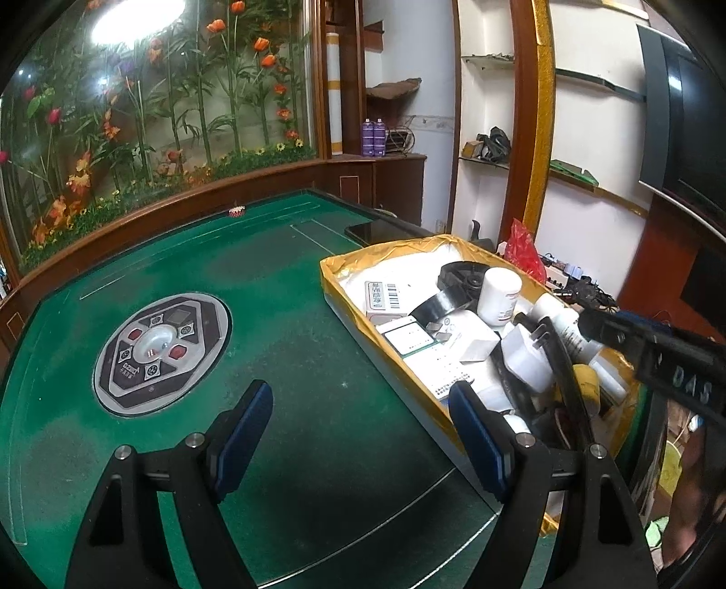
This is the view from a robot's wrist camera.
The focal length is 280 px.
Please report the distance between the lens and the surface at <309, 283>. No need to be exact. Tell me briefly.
Maybe 30 cm.
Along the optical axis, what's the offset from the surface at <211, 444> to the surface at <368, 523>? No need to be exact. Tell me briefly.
Roughly 5 cm farther from the camera.
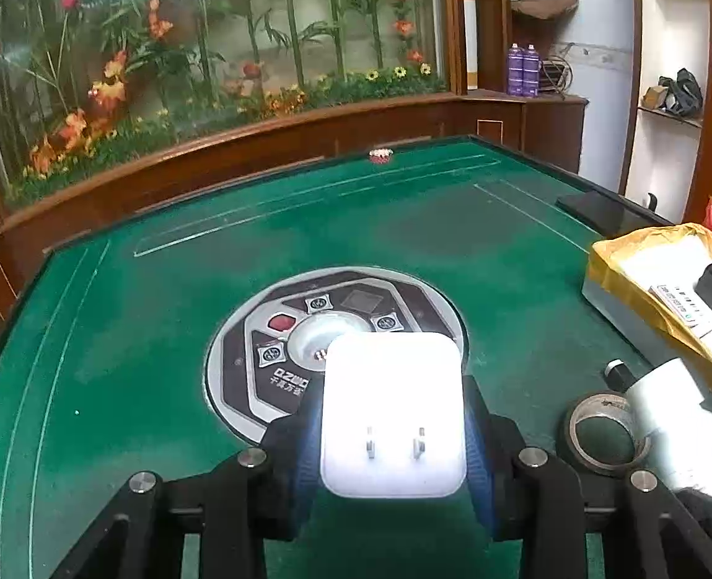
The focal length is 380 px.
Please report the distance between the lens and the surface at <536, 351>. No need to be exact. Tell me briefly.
Maybe 22 cm.
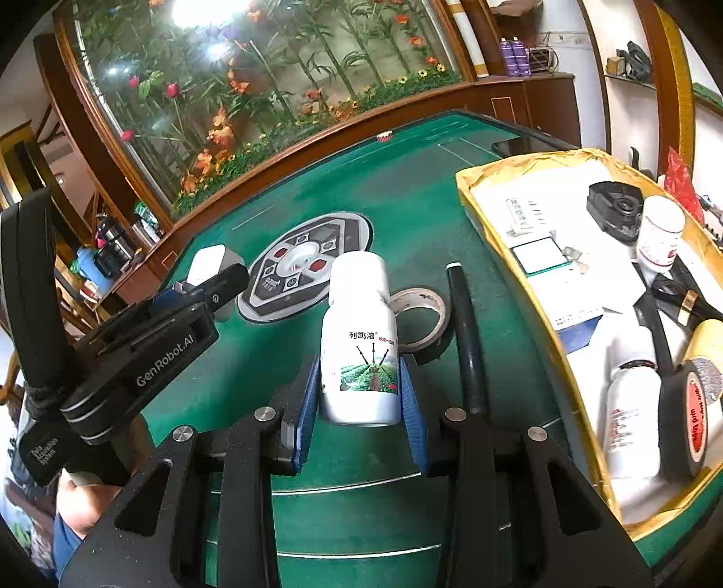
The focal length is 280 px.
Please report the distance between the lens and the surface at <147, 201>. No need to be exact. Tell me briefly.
Maybe 114 cm.
